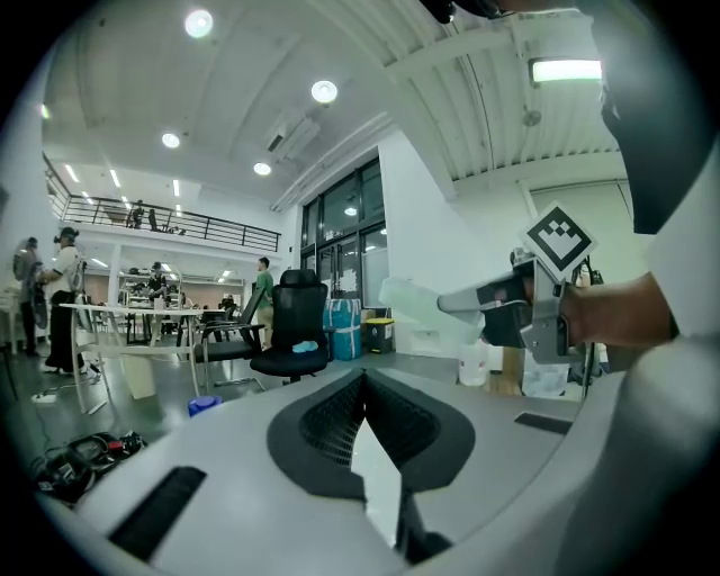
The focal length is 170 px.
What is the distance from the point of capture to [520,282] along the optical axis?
139 millimetres

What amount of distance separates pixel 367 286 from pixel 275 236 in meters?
4.27

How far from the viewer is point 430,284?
2.49 m

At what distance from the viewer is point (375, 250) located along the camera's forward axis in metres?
3.63

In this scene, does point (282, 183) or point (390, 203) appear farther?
point (282, 183)

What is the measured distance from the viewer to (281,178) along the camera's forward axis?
15.967 feet

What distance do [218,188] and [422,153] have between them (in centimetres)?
588.0

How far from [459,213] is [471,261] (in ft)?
2.53

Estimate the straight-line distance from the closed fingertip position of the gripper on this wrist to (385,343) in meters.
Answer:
2.60

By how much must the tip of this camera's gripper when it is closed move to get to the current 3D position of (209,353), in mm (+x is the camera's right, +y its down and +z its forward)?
(-1092, 429, 817)

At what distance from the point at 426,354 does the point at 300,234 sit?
510.8cm

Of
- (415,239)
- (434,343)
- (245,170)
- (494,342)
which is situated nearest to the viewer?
(494,342)

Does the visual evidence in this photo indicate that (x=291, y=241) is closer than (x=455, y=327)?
No

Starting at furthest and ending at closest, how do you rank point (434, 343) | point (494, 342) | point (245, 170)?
point (245, 170) → point (434, 343) → point (494, 342)

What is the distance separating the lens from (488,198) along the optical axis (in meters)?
1.96

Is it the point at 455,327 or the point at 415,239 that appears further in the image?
the point at 415,239

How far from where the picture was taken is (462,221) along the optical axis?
2.21 m

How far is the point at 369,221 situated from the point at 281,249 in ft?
11.99

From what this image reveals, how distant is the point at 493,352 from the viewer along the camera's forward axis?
1809 millimetres

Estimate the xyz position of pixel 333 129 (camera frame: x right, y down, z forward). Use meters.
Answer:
(-0.744, -4.165, 3.528)

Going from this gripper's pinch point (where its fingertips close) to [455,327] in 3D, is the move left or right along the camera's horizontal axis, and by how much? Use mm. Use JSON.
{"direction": "right", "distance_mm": 106}

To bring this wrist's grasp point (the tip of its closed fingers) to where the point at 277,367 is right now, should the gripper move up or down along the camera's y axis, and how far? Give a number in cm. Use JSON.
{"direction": "down", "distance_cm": 42.8}

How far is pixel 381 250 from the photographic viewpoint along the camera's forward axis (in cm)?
351.8

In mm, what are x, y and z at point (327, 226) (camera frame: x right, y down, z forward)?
(-994, -1772, 4806)

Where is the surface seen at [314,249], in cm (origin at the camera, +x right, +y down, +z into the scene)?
(-139.3, -110.6, 485.2)

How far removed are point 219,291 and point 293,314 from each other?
6.11 m

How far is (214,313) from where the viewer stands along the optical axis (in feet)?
7.86
